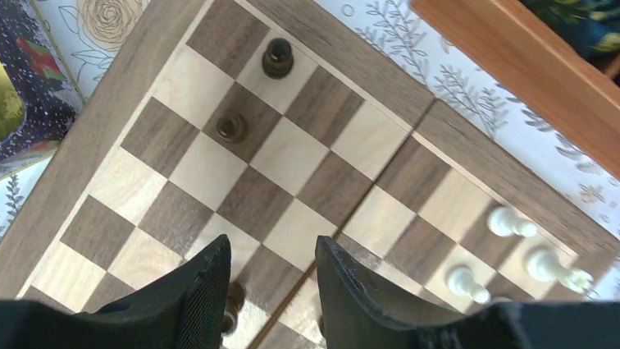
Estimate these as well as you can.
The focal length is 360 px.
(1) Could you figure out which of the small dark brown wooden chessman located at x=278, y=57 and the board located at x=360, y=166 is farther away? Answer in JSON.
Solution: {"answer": "board"}
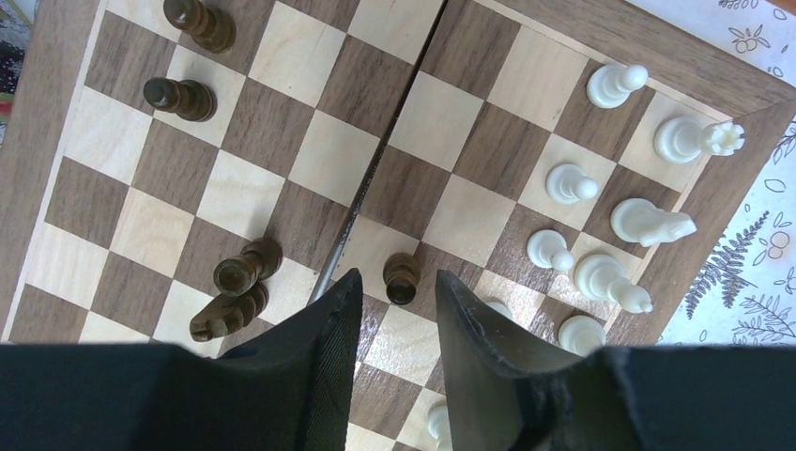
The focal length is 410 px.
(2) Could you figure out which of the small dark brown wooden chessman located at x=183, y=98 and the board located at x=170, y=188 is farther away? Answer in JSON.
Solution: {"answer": "board"}
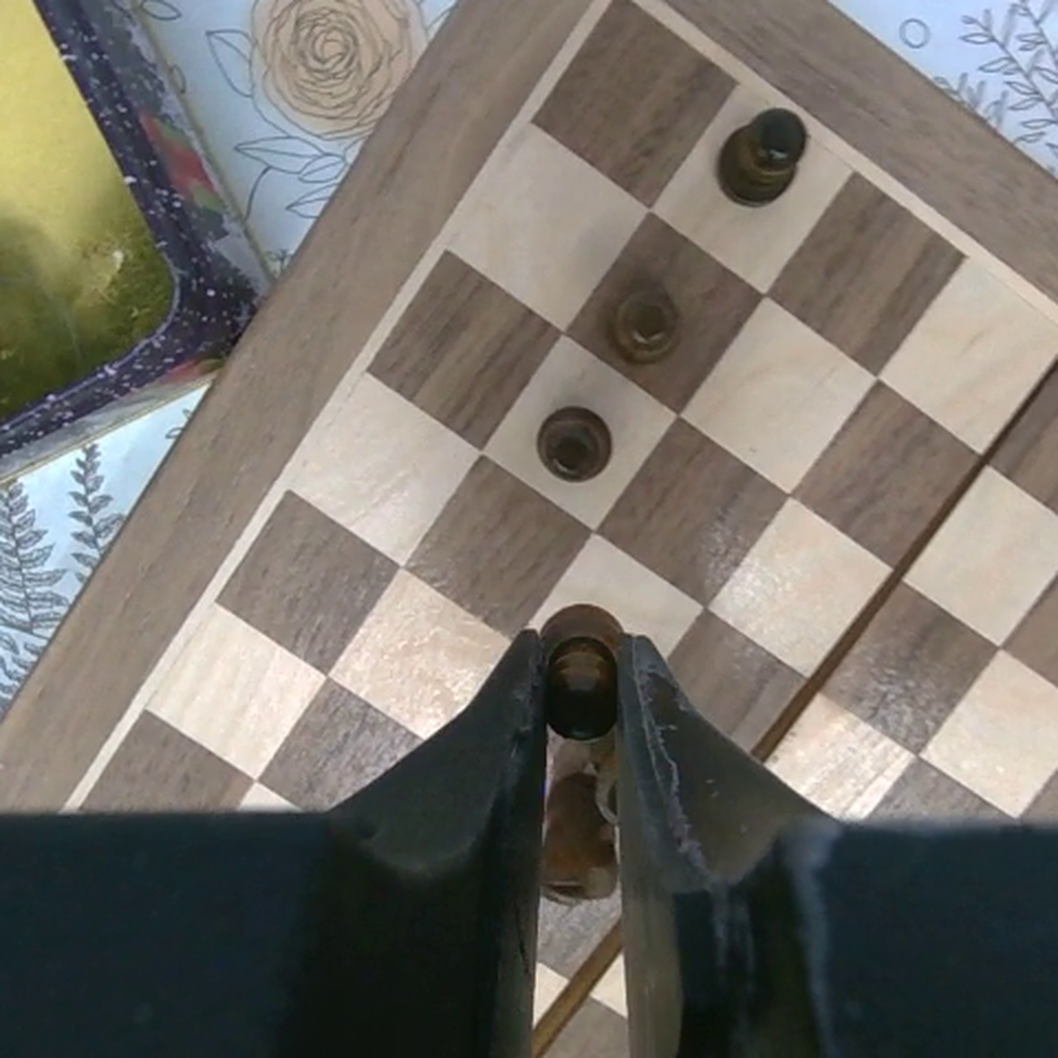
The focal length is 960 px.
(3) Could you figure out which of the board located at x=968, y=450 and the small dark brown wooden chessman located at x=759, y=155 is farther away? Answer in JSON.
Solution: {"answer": "board"}
